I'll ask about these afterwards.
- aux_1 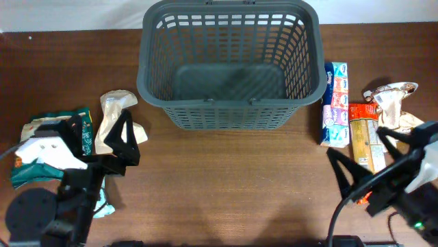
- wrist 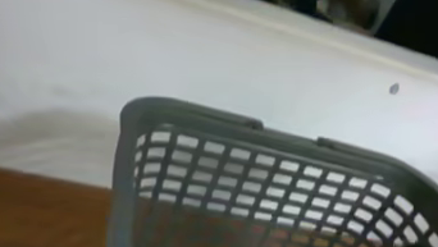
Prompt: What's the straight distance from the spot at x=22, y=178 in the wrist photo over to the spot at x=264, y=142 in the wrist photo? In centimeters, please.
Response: 42.6 cm.

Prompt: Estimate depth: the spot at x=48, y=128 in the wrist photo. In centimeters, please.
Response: 66.6 cm.

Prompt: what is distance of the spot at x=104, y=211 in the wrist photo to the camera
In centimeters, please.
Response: 69.3 cm.

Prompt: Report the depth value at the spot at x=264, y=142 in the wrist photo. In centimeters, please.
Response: 52.9 cm.

